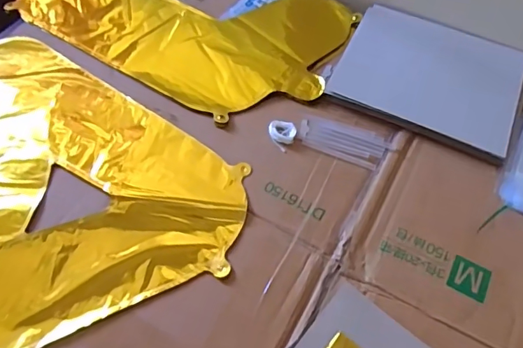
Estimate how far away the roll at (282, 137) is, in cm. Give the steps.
Opposite edges: (284, 120), (284, 151)
True size ~ 3.2 cm
Size in pixels = 151 - 120 = 31 px
Focal length ~ 470 px
Depth = focal length * true size / size in pixels = 470 * 3.2 / 31 = 48.5 cm
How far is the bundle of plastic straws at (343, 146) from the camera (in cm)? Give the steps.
Opposite edges: (299, 126), (385, 154)
True size ~ 9.6 cm
Size in pixels = sqrt((385 - 299)**2 + (154 - 126)**2) = 90 px
Depth = focal length * true size / size in pixels = 470 * 9.6 / 90 = 50.1 cm
